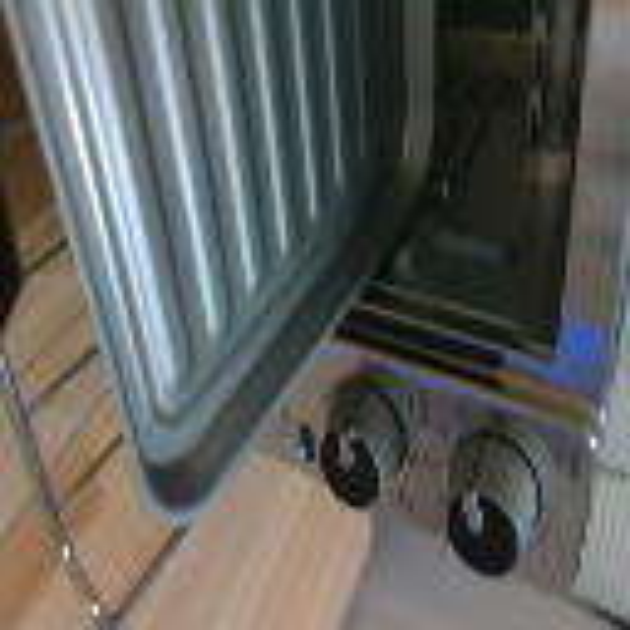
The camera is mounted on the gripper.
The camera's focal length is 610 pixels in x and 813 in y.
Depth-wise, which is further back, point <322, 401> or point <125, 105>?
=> Point <322, 401>
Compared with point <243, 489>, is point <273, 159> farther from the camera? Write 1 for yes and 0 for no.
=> 0
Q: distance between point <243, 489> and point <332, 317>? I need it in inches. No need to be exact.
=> Roughly 8in
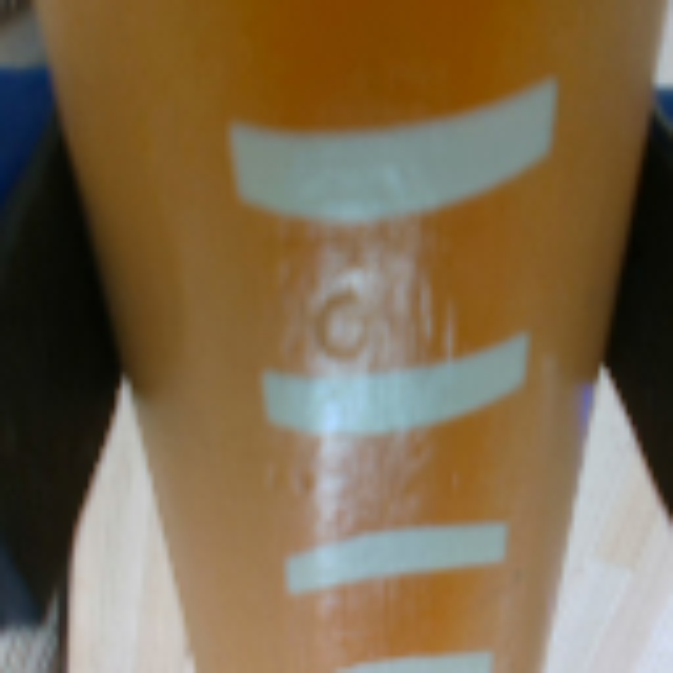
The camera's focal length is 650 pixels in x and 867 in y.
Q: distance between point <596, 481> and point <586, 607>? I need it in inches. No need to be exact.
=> Roughly 3in
